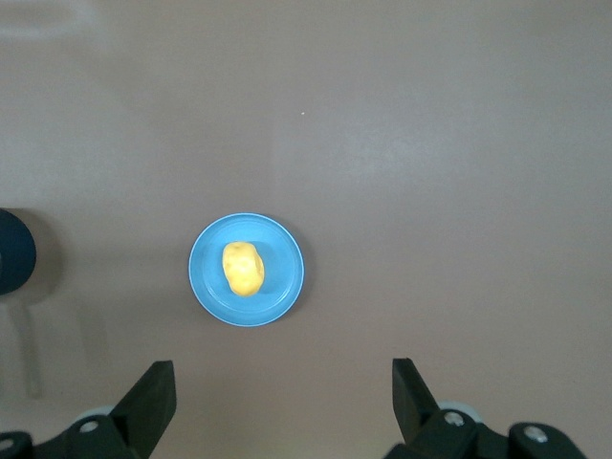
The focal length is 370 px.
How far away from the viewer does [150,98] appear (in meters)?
0.625

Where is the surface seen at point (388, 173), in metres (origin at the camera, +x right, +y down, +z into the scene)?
(0.136, -0.097, 0.626)

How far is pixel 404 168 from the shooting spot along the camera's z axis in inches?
24.56

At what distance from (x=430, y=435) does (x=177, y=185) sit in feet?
2.022

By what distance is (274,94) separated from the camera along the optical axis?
2.026ft

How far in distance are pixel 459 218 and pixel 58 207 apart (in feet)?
2.304

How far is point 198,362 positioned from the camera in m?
0.676

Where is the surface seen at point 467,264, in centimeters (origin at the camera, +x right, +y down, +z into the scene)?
(27.5, 5.8, 63.9)

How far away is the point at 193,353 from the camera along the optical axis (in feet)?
2.211

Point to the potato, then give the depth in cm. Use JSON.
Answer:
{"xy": [244, 269], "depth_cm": 59.7}

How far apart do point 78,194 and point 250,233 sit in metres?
0.312

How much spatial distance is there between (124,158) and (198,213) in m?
0.159

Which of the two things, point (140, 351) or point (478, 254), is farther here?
point (140, 351)

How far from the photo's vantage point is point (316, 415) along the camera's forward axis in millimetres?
679

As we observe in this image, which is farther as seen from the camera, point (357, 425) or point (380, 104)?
point (357, 425)

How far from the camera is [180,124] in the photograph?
62.8 cm

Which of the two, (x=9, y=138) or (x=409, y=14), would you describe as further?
(x=9, y=138)

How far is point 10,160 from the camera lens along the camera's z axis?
0.645 meters
